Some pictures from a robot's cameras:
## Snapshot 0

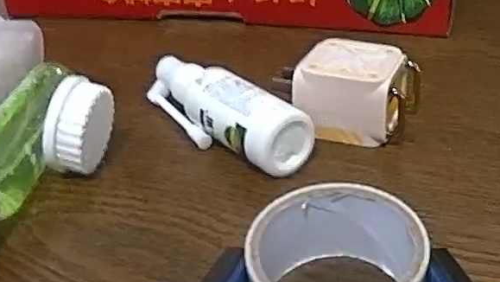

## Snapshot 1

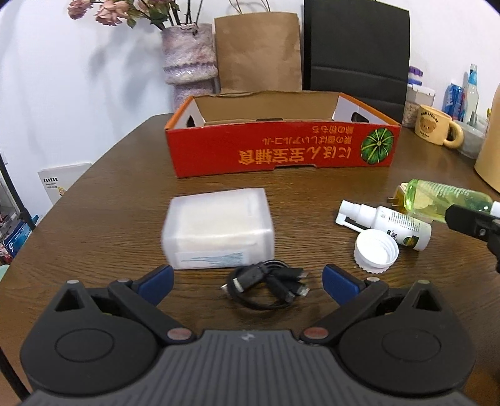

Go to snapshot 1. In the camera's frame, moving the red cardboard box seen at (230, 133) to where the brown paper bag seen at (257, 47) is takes 44 millimetres right, 295 millimetres up and 192 millimetres forward.
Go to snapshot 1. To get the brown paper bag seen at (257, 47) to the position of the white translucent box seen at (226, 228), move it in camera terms 38 millimetres left, 400 millimetres down and 295 millimetres back.
